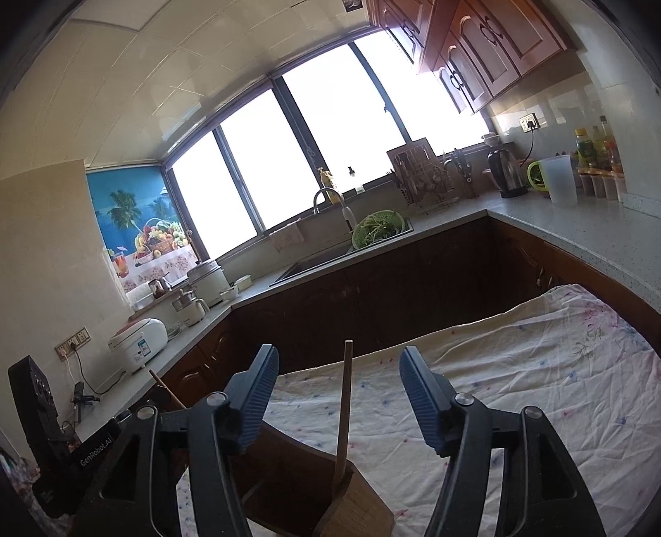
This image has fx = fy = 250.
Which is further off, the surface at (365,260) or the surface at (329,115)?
The surface at (329,115)
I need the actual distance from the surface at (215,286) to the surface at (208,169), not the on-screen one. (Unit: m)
Roughly 1.11 meters
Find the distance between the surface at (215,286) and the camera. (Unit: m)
Roughly 1.63 meters
